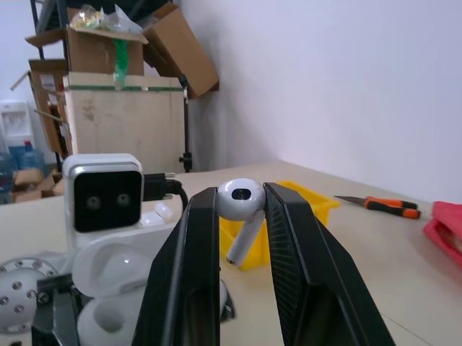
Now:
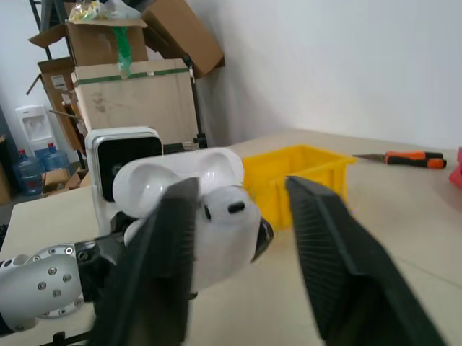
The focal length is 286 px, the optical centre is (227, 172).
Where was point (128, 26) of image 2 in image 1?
[129, 40]
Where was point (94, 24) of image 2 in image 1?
[95, 34]
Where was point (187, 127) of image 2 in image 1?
[174, 146]
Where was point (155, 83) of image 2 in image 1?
[148, 99]
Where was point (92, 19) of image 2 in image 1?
[93, 29]
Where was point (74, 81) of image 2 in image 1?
[65, 85]
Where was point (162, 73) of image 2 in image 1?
[156, 89]
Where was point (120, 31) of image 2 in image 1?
[121, 44]
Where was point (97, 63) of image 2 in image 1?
[92, 71]
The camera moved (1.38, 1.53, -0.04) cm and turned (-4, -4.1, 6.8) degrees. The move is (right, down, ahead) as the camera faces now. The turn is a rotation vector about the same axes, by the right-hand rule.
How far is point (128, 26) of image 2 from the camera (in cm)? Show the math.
In image 1: (129, 40)
Lens distortion: small
Without the rotation = (129, 40) rotated by (4, 4.1, -6.8) degrees = (132, 30)
Parallax in x = 132 − 128 = 4 px, too small to triangulate
Depth by eye ≈ 93.9 cm
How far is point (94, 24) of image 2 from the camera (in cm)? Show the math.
In image 1: (95, 34)
Lens distortion: small
Without the rotation = (95, 34) rotated by (4, 4.1, -6.8) degrees = (99, 29)
Parallax in x = 99 − 94 = 5 px, too small to triangulate
Depth by eye ≈ 91.5 cm
